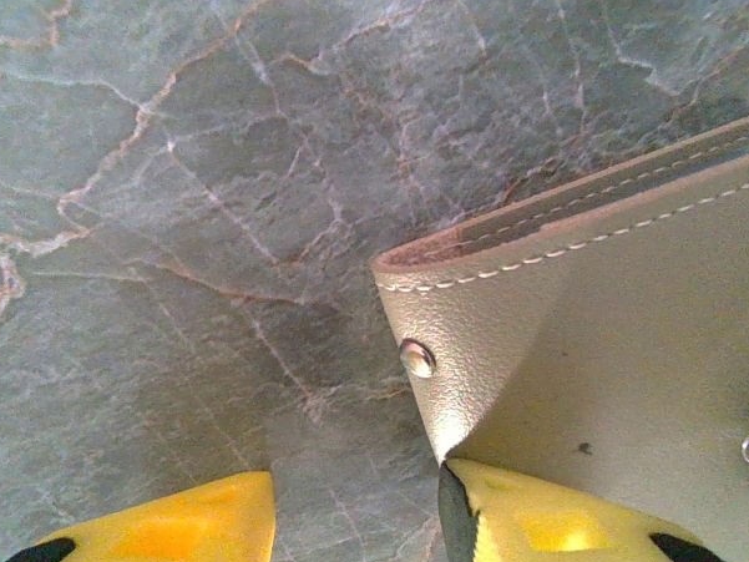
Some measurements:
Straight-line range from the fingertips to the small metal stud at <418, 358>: 0.032 m.
